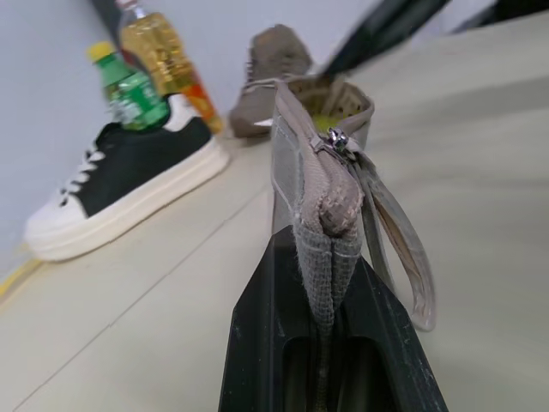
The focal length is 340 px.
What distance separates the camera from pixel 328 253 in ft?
0.200

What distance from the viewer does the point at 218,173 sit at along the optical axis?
441 millimetres

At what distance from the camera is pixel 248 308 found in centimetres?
6.3

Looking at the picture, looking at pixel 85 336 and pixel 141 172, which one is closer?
pixel 85 336

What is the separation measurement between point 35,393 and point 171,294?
0.355 ft

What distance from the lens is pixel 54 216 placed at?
37.4 cm

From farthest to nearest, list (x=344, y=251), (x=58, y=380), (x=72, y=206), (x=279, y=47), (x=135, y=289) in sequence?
(x=279, y=47), (x=72, y=206), (x=135, y=289), (x=58, y=380), (x=344, y=251)

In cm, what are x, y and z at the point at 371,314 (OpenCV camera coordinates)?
(1.7, 1.9, 6.0)

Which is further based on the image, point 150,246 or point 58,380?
point 150,246

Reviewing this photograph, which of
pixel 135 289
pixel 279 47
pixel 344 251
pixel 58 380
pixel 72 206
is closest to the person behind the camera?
pixel 344 251

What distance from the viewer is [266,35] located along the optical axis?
525 millimetres

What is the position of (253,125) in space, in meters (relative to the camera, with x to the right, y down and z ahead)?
(-0.028, -0.111, 0.455)

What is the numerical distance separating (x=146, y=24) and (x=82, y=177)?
304 mm

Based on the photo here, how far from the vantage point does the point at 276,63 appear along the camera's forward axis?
0.519 metres

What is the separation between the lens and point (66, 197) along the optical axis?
376 mm

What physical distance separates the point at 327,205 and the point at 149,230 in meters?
0.345

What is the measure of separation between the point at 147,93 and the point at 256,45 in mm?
218

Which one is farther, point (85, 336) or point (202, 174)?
point (202, 174)

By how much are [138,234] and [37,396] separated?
180 millimetres

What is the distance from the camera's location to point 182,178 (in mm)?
411

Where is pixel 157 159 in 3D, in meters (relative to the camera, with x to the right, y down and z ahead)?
(-0.137, -0.057, 0.396)

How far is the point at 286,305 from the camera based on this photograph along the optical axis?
0.061 metres

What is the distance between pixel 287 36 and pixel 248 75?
83 millimetres
